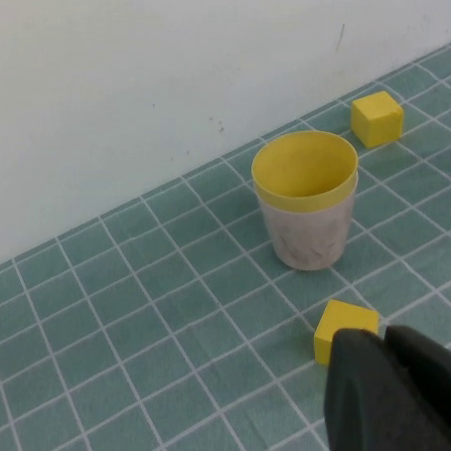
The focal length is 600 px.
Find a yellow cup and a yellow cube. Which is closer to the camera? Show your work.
Yellow cup: at (306, 170), depth ≈ 51.1 cm
Yellow cube: at (376, 113), depth ≈ 59.2 cm
Compare the depths: 51.1 < 59.2
Closer: yellow cup
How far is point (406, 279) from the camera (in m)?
0.492
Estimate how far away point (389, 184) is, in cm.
57.0
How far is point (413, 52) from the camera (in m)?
0.689
